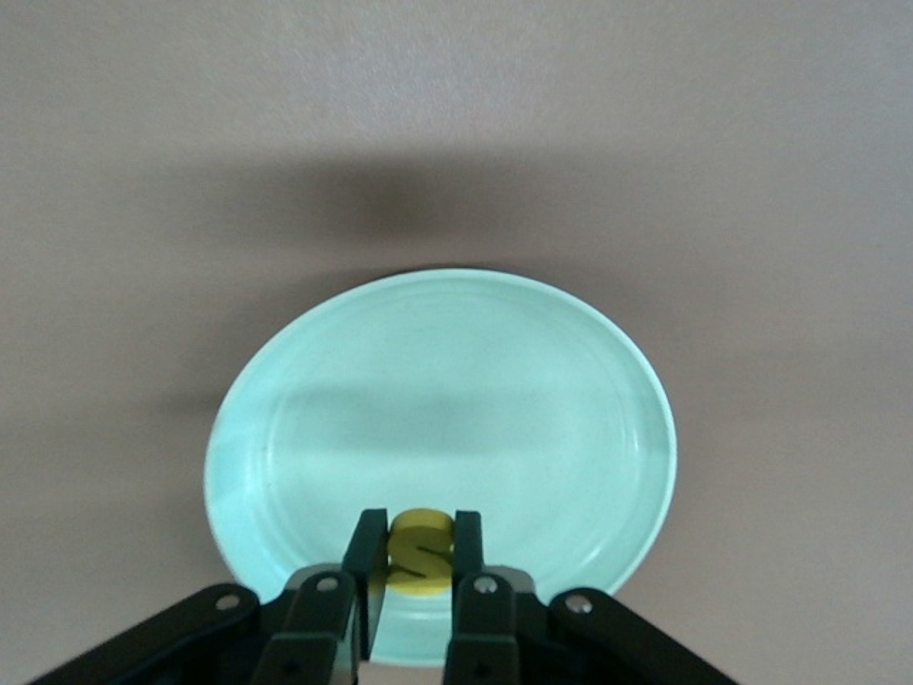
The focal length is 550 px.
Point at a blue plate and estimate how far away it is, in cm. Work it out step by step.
Location: (438, 388)
Edge pixels: (211, 434), (674, 434)
Apparent size = 674 − 211 = 463 px
Physical size ≈ 19.0 cm
Distance from the camera = focal length × physical size ÷ apparent size = 550 × 19.0 ÷ 463 = 22.6 cm
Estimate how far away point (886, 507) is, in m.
0.294
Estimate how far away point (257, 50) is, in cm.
19.2
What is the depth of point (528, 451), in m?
0.257
